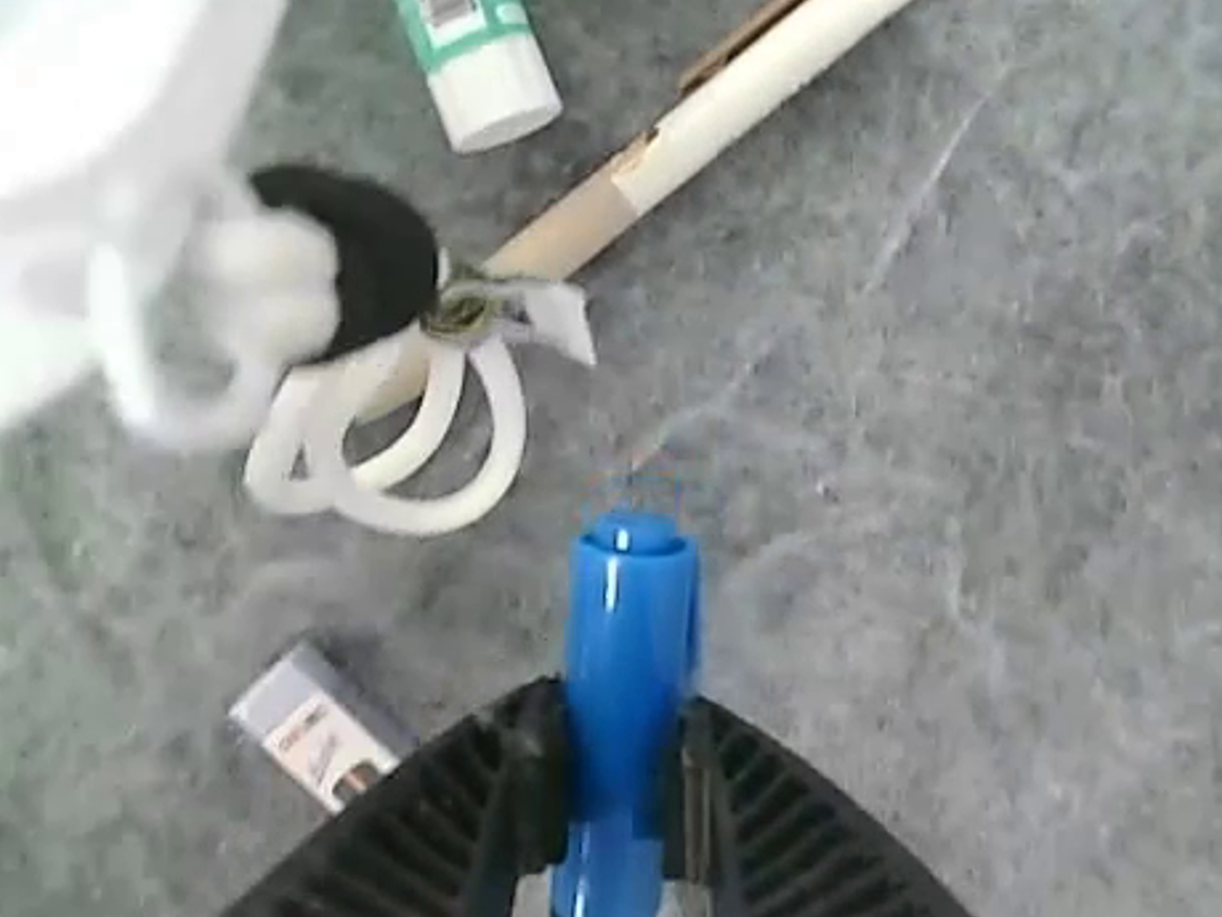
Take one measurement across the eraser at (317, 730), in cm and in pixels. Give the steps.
Actual size ≈ 1.8 cm
Opposite edges: (284, 766), (351, 694)
Apparent size = √((351 - 284)² + (766 - 694)²) = 98 px
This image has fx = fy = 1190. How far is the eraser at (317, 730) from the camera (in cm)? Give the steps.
Distance = focal length × actual size / apparent size = 1190 × 1.8 / 98 = 21.9 cm
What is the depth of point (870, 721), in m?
0.24
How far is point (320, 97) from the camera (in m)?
0.21
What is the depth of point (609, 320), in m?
0.22
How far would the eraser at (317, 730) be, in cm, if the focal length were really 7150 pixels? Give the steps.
Distance = focal length × actual size / apparent size = 7150 × 1.8 / 98 = 131.3 cm
